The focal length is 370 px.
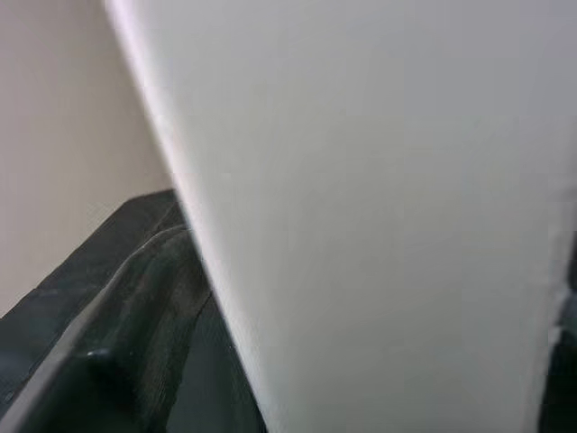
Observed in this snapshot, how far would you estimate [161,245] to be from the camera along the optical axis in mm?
72

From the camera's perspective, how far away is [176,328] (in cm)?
7.1

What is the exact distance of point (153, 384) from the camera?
0.209ft

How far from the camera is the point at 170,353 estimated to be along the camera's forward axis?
0.226 ft

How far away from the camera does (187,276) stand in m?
0.072

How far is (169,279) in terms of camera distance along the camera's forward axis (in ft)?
0.223

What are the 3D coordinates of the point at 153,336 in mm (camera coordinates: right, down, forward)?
(-24, 21, 63)

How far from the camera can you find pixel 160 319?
6.5 cm

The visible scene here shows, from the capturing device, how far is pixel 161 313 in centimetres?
6.5

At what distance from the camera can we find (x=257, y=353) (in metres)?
0.059
